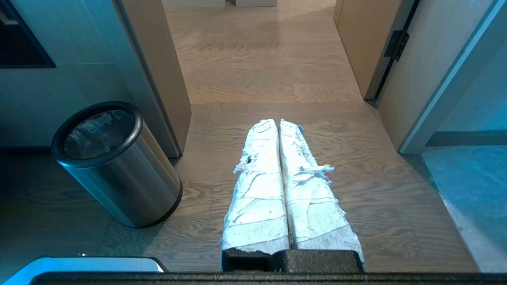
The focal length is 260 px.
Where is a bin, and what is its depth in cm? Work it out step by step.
Pixel: (129, 195)
Edge pixels: (75, 113), (173, 211)
Size in the image = √((173 − 75)² + (211 − 113)²) = 139 px
Physical size ≈ 38.8 cm
Distance = focal length × physical size / size in the image = 260 × 38.8 / 139 = 72.6 cm
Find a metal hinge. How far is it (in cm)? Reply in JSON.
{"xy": [400, 36], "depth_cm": 90.1}
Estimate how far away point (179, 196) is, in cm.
84.1
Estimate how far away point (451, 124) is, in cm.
88.2
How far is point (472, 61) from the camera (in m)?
0.64
